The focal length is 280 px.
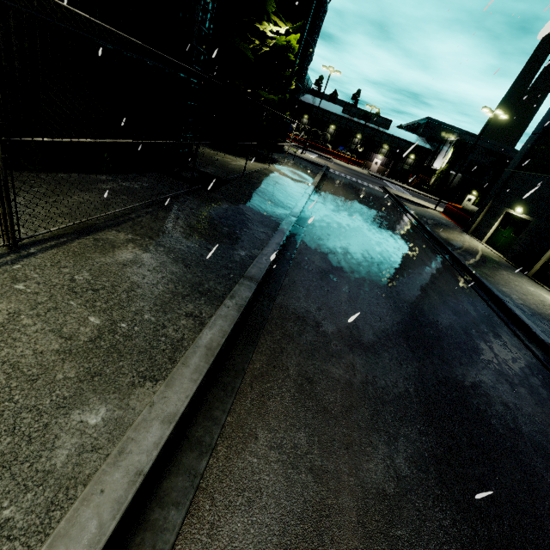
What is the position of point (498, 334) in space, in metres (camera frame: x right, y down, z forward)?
(5.94, 1.59, 7.32)

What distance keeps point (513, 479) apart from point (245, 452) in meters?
3.55

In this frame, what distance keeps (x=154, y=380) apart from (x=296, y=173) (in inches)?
780

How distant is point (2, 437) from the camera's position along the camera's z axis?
92.5 inches

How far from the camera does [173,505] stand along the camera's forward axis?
218cm

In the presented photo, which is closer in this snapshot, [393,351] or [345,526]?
[345,526]

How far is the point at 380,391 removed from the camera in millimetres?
4105

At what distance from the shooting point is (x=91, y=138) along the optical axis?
274 inches

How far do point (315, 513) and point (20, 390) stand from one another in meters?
3.02

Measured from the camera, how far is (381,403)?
391 centimetres

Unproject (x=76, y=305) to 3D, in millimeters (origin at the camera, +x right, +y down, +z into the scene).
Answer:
(-2593, 399, 3600)

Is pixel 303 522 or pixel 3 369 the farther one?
pixel 3 369

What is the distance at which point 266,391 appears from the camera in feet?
11.3

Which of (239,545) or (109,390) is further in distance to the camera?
(109,390)

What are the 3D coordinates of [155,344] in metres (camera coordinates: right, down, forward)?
(-1.62, 0.94, 3.72)

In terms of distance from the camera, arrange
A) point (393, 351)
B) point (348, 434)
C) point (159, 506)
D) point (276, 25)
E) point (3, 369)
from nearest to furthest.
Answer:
point (159, 506) < point (3, 369) < point (348, 434) < point (393, 351) < point (276, 25)

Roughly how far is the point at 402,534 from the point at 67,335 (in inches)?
161

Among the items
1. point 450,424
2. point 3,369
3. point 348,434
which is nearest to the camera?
point 3,369

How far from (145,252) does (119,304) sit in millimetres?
1427

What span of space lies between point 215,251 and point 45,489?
4.78 meters

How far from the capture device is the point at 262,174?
50.1 ft

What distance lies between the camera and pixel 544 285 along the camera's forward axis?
14094 mm

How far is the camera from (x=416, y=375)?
472 centimetres
